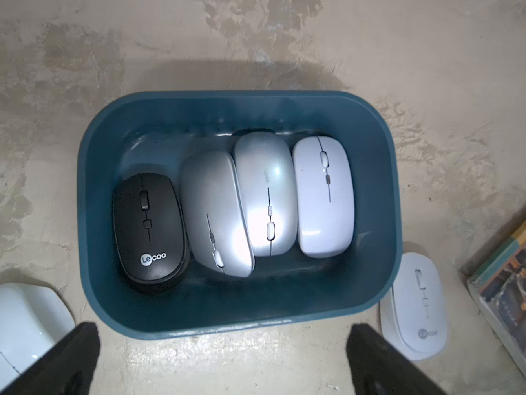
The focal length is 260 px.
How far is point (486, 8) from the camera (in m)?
0.311
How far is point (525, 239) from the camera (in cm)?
29.7
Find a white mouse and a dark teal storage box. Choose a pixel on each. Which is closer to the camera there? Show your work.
White mouse: at (20, 319), depth ≈ 20.2 cm
Dark teal storage box: at (150, 129), depth ≈ 23.6 cm
Comparison: 20.2 < 23.6
Answer: white mouse
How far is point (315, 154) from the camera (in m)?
0.249
